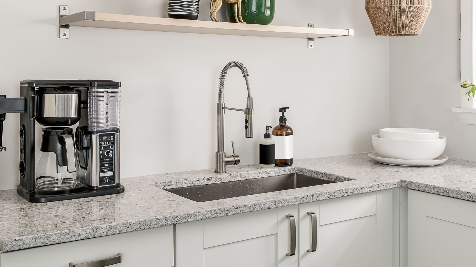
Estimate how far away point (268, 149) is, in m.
2.32
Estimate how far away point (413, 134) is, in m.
2.44
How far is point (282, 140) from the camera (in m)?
2.35
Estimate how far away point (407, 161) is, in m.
2.35
